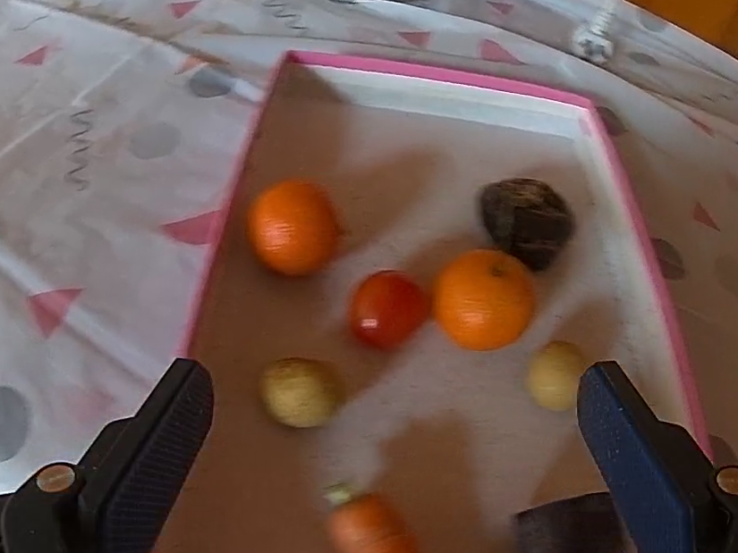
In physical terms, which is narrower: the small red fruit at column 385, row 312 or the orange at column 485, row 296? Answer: the small red fruit
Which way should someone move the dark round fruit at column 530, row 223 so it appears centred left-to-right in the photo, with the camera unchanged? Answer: left
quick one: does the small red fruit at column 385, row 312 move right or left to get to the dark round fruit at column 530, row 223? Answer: right
